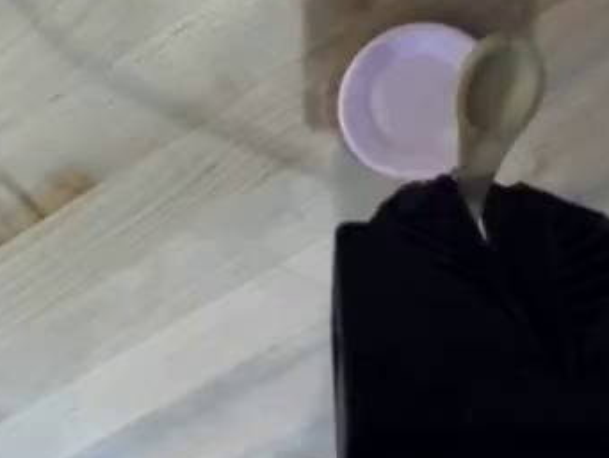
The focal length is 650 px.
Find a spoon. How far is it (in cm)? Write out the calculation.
Position in the image: (494, 107)
Edges: (457, 108), (517, 138)
Apparent span = sqrt((517 - 457)^2 + (138 - 108)^2) = 67 px
True span: about 2.1 cm
Depth = focal length * true span / apparent span = 650 * 2.1 / 67 = 20.4 cm
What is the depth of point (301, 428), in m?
0.41
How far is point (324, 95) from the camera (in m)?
0.32
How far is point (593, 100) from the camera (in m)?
0.33
